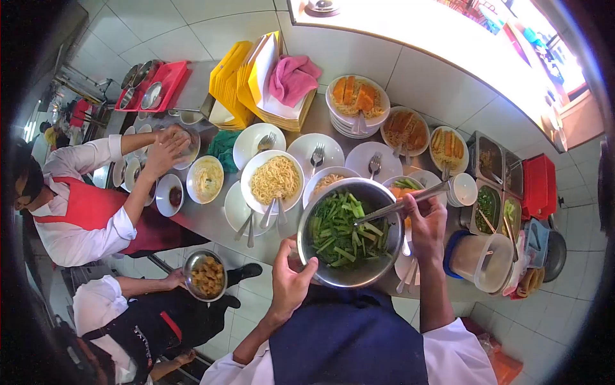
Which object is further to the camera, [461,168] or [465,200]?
[461,168]

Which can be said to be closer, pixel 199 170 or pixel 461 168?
pixel 461 168

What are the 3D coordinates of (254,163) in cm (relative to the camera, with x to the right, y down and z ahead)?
(-16.1, -6.5, 52.9)

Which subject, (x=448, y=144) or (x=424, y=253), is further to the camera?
(x=448, y=144)

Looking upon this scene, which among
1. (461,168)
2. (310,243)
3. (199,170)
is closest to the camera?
(310,243)

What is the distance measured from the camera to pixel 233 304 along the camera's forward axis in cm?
131.7

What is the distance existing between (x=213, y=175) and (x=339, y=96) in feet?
1.580

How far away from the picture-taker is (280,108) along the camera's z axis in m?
0.523

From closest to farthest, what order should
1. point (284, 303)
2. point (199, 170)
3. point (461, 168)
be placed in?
point (284, 303)
point (461, 168)
point (199, 170)

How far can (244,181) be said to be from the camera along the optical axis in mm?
523

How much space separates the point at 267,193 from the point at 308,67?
372 mm

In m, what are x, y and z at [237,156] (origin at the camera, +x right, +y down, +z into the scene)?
(-0.236, -0.095, 0.588)

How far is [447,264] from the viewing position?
51.5cm

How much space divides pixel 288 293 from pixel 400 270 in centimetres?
35.6

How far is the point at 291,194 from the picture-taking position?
520mm

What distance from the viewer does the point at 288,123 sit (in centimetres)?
54.5

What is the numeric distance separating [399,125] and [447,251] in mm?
455

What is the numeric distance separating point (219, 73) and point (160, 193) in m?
0.511

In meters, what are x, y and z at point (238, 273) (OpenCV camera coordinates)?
(-0.572, 0.667, 1.345)

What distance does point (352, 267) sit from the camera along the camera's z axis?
0.405 meters

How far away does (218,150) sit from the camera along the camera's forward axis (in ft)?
2.018

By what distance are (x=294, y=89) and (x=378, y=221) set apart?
1.348 ft

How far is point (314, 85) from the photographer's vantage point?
490 mm
